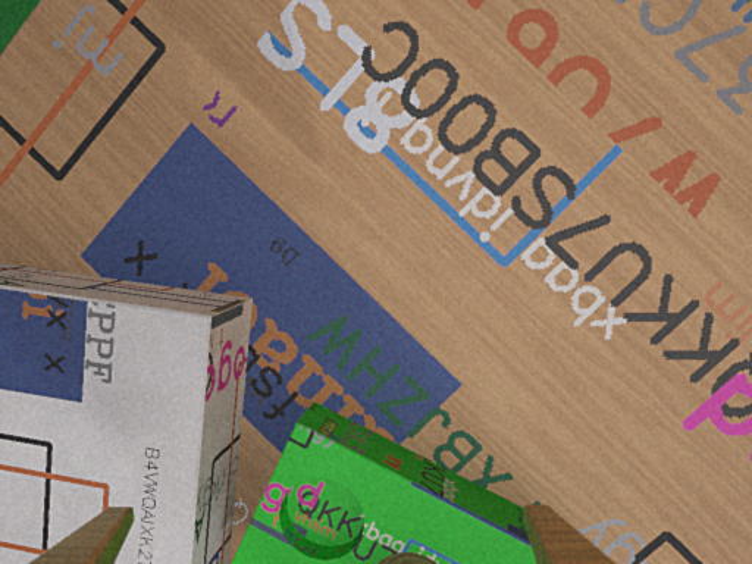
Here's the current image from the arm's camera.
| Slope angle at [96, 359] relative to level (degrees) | 0° |
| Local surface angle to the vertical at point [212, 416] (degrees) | 0° |
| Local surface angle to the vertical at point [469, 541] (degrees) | 90° |
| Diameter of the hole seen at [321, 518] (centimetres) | 2.7cm |
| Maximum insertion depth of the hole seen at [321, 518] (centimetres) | 0.9cm |
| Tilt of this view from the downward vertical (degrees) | 11° |
